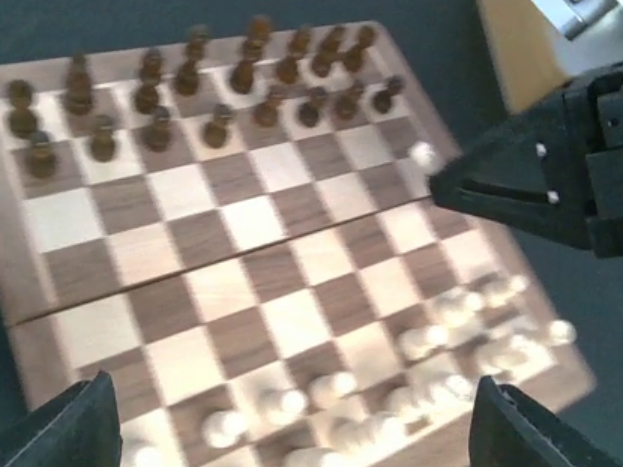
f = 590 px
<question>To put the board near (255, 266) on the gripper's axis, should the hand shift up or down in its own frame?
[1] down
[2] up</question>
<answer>1</answer>
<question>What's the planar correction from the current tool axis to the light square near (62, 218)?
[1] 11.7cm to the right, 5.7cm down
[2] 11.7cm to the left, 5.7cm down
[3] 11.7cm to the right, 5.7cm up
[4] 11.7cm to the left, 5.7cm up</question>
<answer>2</answer>
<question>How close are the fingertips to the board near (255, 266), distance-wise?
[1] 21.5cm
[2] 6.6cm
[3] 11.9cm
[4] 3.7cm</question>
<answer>1</answer>
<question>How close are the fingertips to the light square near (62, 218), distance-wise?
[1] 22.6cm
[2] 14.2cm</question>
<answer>1</answer>
